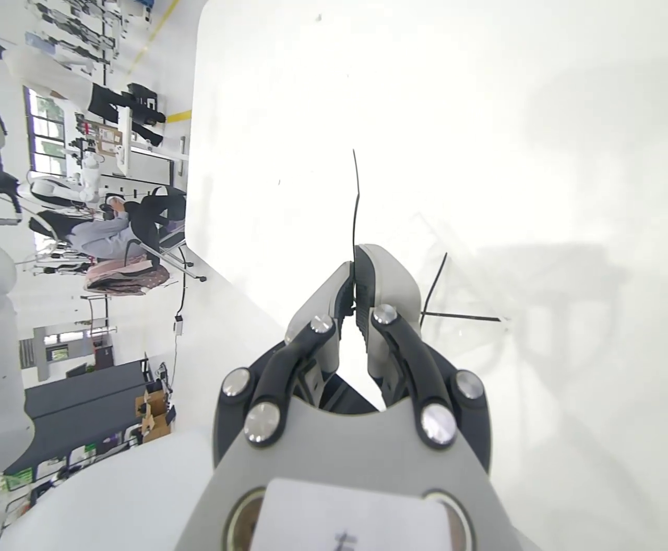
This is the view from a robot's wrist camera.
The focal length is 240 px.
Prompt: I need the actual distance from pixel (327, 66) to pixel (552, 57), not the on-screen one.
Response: Approximately 23 cm.

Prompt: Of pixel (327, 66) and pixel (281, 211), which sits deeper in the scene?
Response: Pixel (281, 211).

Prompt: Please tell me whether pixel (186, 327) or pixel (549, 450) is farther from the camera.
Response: Probably pixel (186, 327).

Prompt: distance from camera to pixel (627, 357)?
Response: 13 cm or so.

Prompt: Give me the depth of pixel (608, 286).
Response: 13 cm from the camera.

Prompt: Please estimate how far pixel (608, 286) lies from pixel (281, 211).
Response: About 35 cm apart.

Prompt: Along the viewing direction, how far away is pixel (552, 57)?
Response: Depth: 14 cm.

